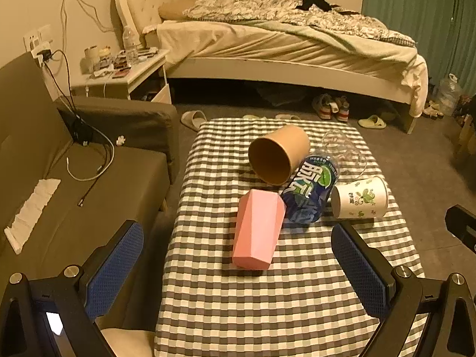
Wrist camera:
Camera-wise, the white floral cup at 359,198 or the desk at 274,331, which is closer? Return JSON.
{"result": "desk"}

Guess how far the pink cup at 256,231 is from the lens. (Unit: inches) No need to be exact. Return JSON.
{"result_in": 11}

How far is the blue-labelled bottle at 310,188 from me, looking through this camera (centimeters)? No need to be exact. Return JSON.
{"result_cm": 31}

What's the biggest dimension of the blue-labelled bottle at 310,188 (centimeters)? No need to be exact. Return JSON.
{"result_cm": 12}

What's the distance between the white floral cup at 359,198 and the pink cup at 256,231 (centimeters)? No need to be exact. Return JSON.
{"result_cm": 17}

